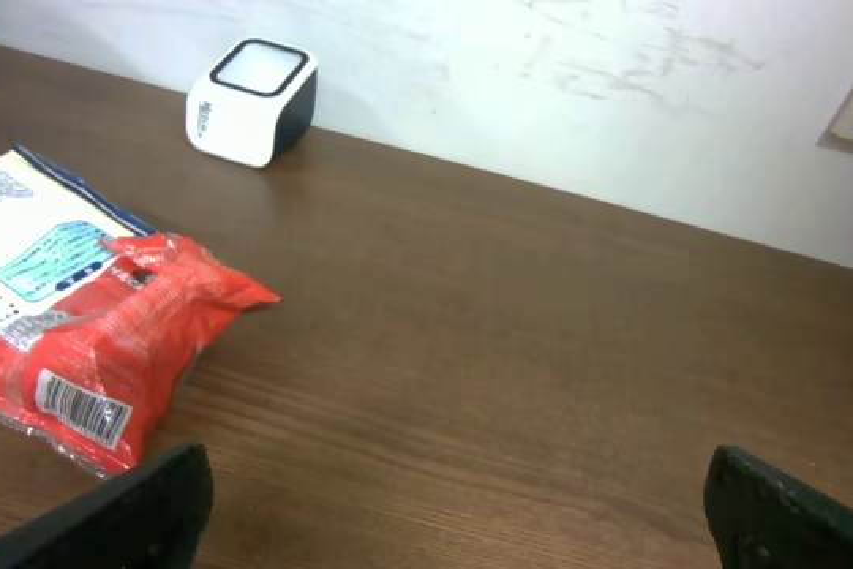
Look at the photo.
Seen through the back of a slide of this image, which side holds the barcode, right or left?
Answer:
right
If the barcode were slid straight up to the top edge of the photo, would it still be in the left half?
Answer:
yes
